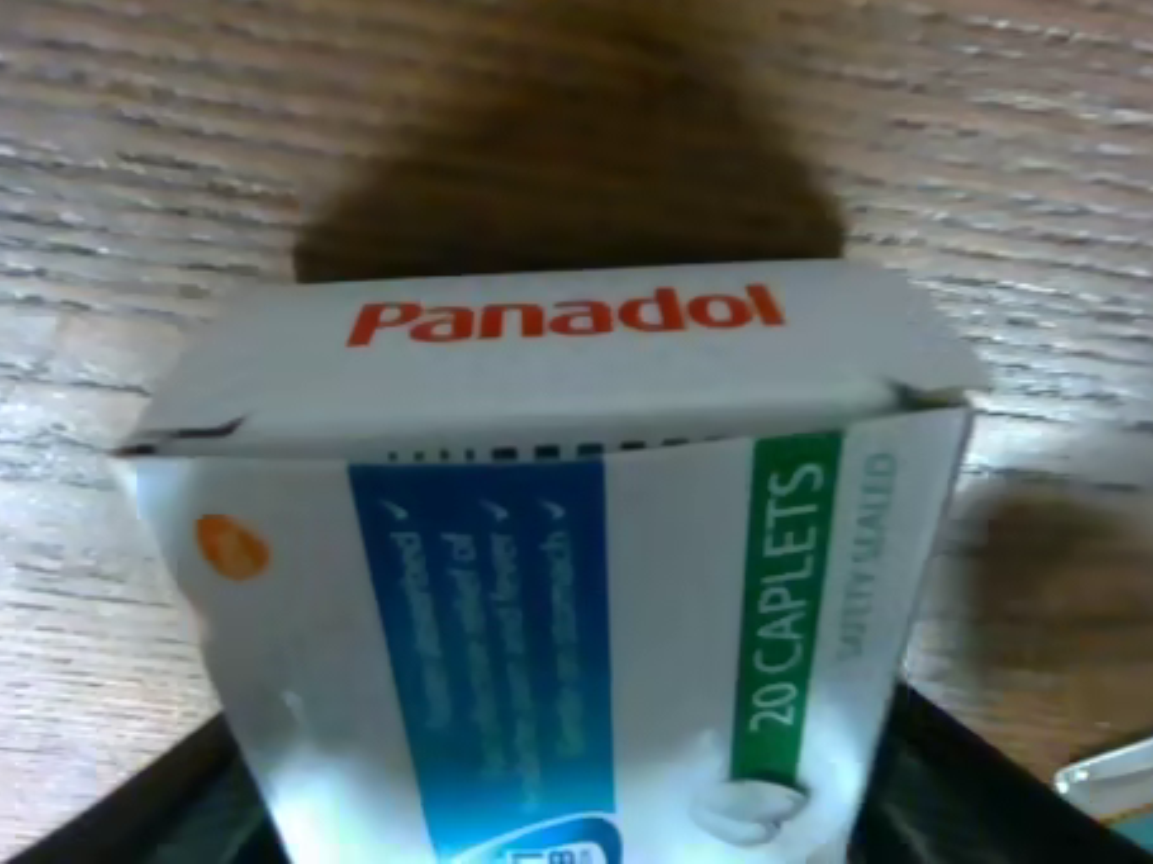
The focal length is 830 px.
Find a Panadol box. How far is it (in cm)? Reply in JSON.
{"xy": [541, 500], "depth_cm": 4.7}
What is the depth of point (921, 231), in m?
0.070
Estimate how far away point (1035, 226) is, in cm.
7.0
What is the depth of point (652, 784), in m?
0.061
